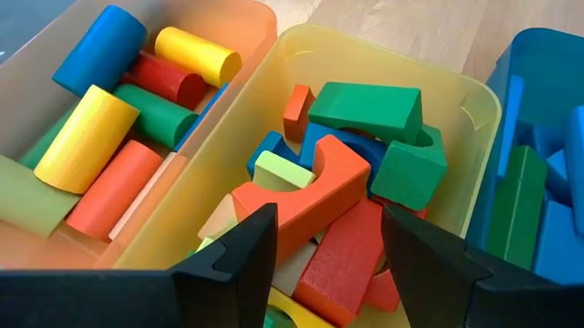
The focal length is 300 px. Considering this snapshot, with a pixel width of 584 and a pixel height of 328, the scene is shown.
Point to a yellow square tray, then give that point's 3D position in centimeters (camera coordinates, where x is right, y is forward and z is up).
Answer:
(477, 113), at (10.2, 16.1, 2.8)

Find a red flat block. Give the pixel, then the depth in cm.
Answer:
[344, 261], 14.4 cm

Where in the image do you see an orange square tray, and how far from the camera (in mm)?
(35,63), 182 mm

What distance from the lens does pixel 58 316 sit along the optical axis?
38mm

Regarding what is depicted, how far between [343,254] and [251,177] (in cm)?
7.3

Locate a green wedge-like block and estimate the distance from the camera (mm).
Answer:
[367, 109], 167 mm

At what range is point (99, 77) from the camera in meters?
0.19

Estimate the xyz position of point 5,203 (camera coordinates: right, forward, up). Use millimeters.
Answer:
(-150, 157, -21)

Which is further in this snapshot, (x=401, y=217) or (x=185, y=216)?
(x=185, y=216)

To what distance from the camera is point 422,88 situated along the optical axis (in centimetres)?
17.3

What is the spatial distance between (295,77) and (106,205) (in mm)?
140

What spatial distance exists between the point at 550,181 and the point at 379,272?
120mm

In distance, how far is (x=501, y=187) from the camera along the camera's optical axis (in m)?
0.16

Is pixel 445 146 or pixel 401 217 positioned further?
pixel 445 146

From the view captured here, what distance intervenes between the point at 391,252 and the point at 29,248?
178 mm

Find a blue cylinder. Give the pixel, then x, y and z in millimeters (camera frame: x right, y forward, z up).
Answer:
(99, 49), at (-122, 189, 72)

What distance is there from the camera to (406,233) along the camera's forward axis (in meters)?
0.08

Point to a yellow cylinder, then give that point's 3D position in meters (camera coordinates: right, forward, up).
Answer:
(86, 136), at (-0.118, 0.171, 0.016)

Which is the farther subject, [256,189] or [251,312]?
[256,189]

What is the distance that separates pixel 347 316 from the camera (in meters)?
0.13

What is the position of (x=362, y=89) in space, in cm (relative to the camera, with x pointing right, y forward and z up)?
(4.2, 17.7, 4.4)

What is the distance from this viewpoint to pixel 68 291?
0.04m

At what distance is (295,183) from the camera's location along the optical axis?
139 mm
